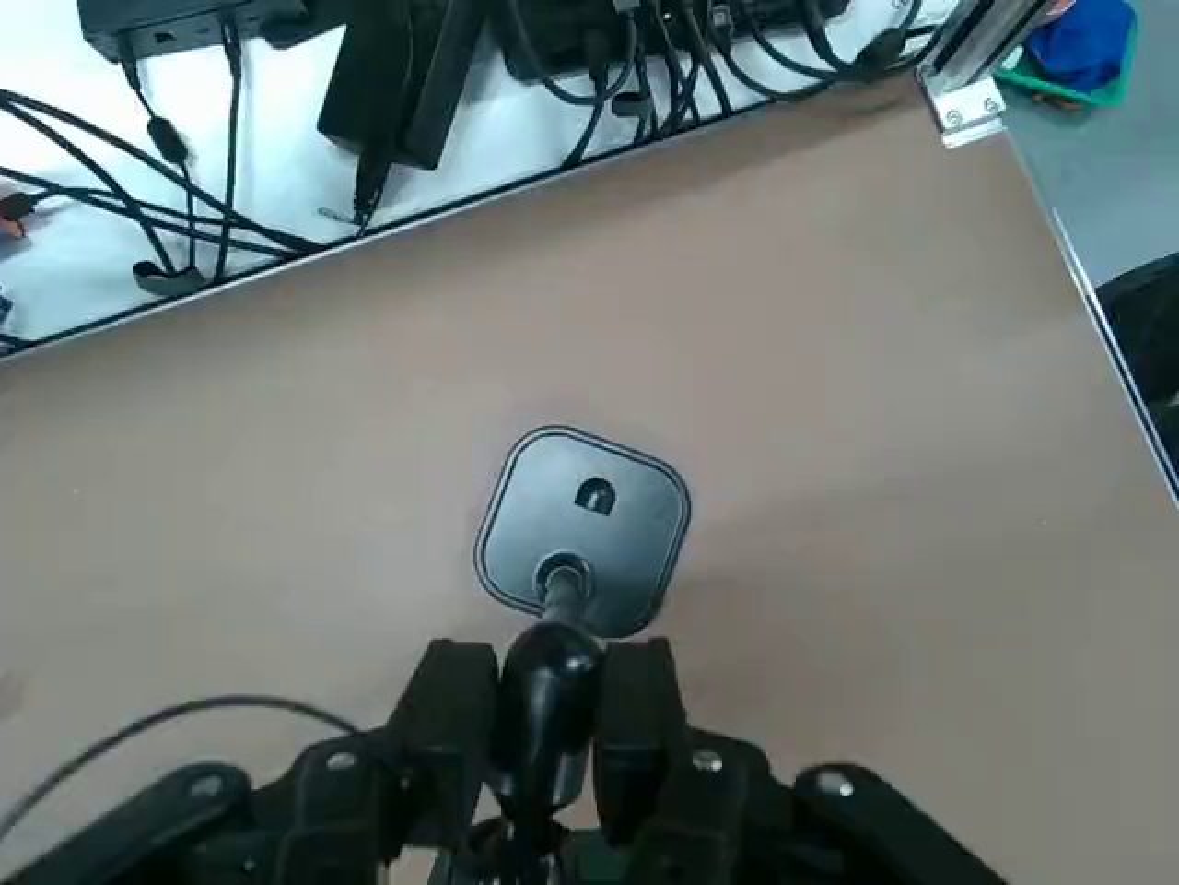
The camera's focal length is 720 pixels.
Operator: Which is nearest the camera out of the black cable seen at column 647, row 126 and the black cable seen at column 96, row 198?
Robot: the black cable seen at column 96, row 198
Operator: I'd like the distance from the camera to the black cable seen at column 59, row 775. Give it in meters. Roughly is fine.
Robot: about 0.45 m
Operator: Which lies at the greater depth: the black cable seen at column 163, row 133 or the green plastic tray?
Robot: the green plastic tray
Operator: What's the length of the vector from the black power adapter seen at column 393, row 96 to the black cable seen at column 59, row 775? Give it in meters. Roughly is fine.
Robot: about 0.48 m
